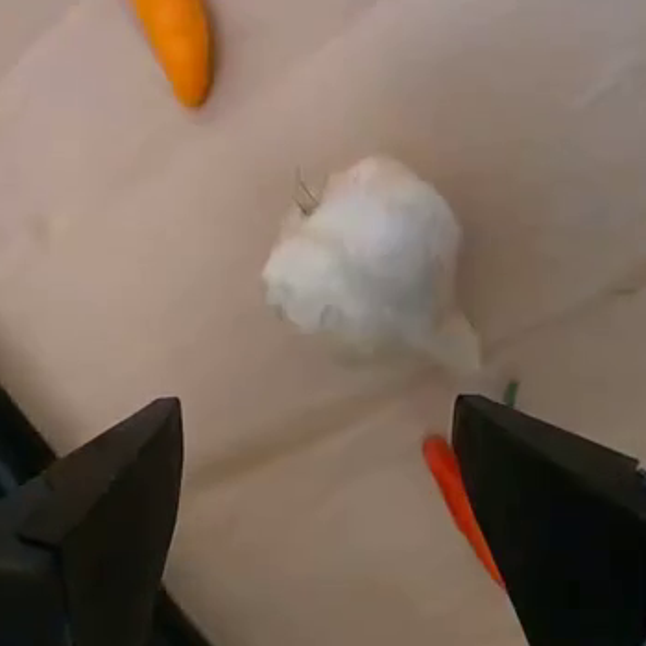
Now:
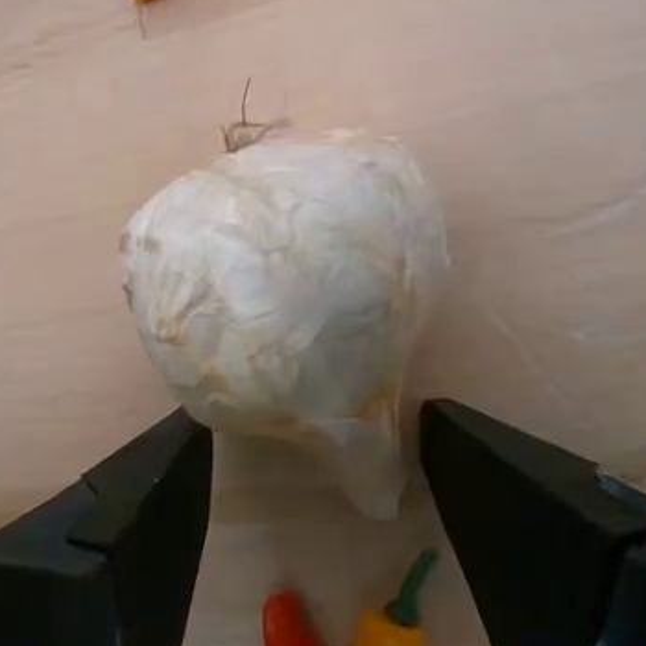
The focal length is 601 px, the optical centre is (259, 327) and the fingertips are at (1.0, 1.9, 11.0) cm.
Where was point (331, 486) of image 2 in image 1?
[432, 365]
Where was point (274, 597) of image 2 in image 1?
[424, 442]
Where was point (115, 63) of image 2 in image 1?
[192, 155]
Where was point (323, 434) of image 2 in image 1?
[419, 348]
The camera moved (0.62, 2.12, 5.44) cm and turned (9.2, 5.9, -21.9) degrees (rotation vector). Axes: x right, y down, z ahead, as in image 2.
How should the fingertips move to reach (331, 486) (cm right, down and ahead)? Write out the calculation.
In image 1: (432, 365)
Lens distortion: small
Corrected for the turn = (432, 365) rotated by (-9.2, -5.9, 21.9) degrees = (327, 511)
Shift in y = 511 - 486 = 25 px
Pixels from centre = 511 - 327 = 184 px
Depth = (focal length * move down - pixels from centre * move ahead) / shift = (601 * 2.12 - 184 * 5.44) / 25 = (1274.12 - 1000.96) / 25 = 273.16 / 25 = 10.9 cm
Right of the camera = (x - centre x) * depth / focal length = (331 - 259) * 10.9 / 601 = 1.3 cm
Down from the camera = (y - centre y) * depth / focal length = (486 - 327) * 10.9 / 601 = 2.9 cm
Offset = (right, down, depth) - fingertips = (1.3, 2.9, 10.9) - (1.0, 1.9, 11.0) = (0.3, 1.0, -0.1) cm
Would closing now pinch that exact spot? yes
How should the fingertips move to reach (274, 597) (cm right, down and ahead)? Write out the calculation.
In image 1: (424, 442)
Lens distortion: small
Corrected for the turn = (424, 442) rotated by (-9.2, -5.9, 21.9) degrees = (292, 585)
Shift in x = 292 - 274 = 18 px
Pixels from centre = 292 - 259 = 33 px
Depth = (focal length * move right - pixels from centre * move ahead) / shift = (601 * 0.62 - 33 * 5.44) / 18 = (372.62 - 179.52) / 18 = 193.1 / 18 = 10.7 cm
Right of the camera = (x - centre x) * depth / focal length = (274 - 259) * 10.7 / 601 = 0.3 cm
Down from the camera = (y - centre y) * depth / focal length = (597 - 327) * 10.7 / 601 = 4.8 cm
Offset = (right, down, depth) - fingertips = (0.3, 4.8, 10.7) - (1.0, 1.9, 11.0) = (-0.7, 2.9, -0.3) cm
Would closing now pinch that exact spot? no
